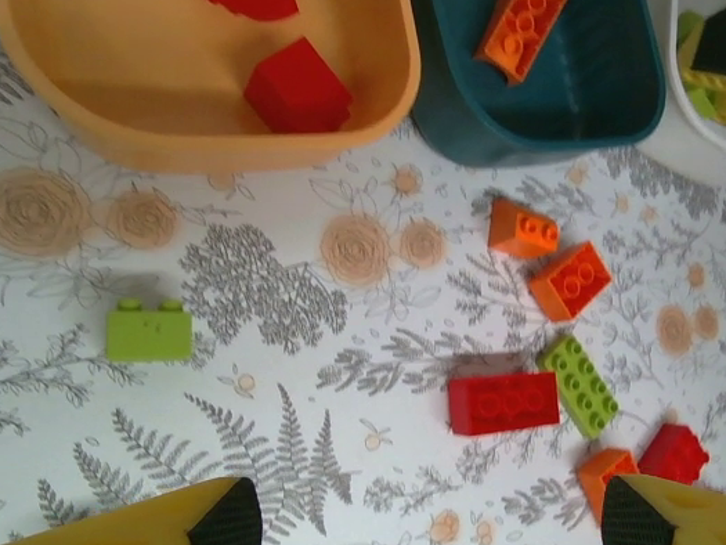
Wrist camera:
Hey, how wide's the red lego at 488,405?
3 cm.
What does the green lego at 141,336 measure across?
2 cm.
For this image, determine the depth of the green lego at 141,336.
21 cm.
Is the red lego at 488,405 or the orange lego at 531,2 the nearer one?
The red lego.
